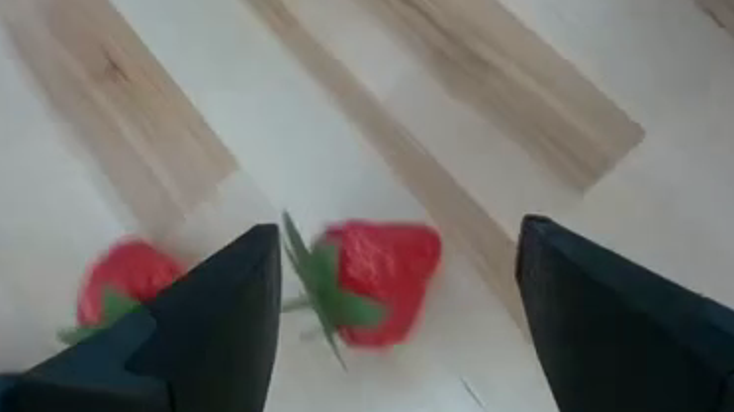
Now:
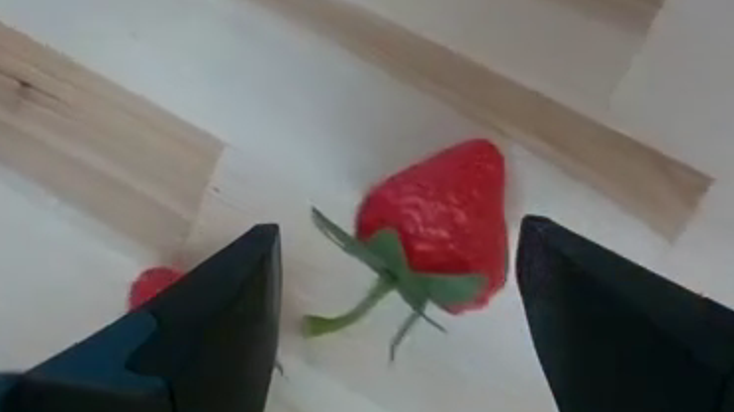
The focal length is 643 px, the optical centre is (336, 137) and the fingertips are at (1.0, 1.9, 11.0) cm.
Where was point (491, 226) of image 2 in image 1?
[412, 286]
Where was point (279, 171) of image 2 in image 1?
[270, 201]
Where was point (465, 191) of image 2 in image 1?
[401, 254]
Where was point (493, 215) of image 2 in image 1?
[417, 279]
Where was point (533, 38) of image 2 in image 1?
[497, 170]
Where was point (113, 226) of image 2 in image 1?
[122, 196]
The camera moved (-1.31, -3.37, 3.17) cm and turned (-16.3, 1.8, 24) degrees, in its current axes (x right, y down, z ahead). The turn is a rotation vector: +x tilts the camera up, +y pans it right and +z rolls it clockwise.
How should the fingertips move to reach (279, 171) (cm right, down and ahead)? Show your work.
In image 1: (270, 201)
Lens distortion: small
Without the rotation = (270, 201) rotated by (16.3, -1.8, -24) degrees = (243, 48)
Parallax in y = 48 - 171 = -123 px
Pixels from centre = 48 - 137 = -89 px
Depth = (focal length · move down - pixels from centre · move ahead) / parallax = (643 · (-3.37) - (-89) · 3.17) / (-123) = (-2166.91 - (-282.13)) / (-123) = -1884.78 / (-123) = 15.3 cm
Right of the camera = (x - centre x) · depth / focal length = (279 - 336) · 15.3 / 643 = -1.4 cm
Down from the camera = (y - centre y) · depth / focal length = (171 - 137) · 15.3 / 643 = 0.8 cm
Offset = (right, down, depth) - fingertips = (-1.4, 0.8, 15.3) - (1.0, 1.9, 11.0) = (-2.4, -1.1, 4.3) cm
Between the fingers? no
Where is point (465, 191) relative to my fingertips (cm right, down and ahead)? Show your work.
In image 1: (401, 254)
Lens distortion: small
Without the rotation = (401, 254) rotated by (16.3, -1.8, -24) degrees = (385, 43)
Parallax in y = 43 - 191 = -148 px
Pixels from centre = 43 - 137 = -94 px
Depth = (focal length · move down - pixels from centre · move ahead) / parallax = (643 · (-3.37) - (-94) · 3.17) / (-148) = (-2166.91 - (-297.98)) / (-148) = -1868.93 / (-148) = 12.6 cm
Right of the camera = (x - centre x) · depth / focal length = (465 - 336) · 12.6 / 643 = 2.5 cm
Down from the camera = (y - centre y) · depth / focal length = (191 - 137) · 12.6 / 643 = 1.1 cm
Offset = (right, down, depth) - fingertips = (2.5, 1.1, 12.6) - (1.0, 1.9, 11.0) = (1.5, -0.8, 1.6) cm
Between the fingers? no
